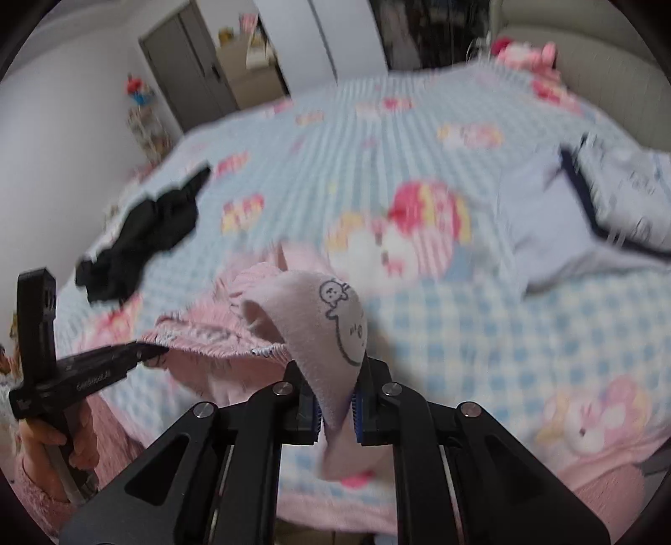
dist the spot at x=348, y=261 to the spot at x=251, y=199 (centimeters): 30.7
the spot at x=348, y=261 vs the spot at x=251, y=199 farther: spot at x=251, y=199
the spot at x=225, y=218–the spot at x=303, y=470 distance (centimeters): 46.7
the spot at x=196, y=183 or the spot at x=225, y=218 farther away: spot at x=196, y=183
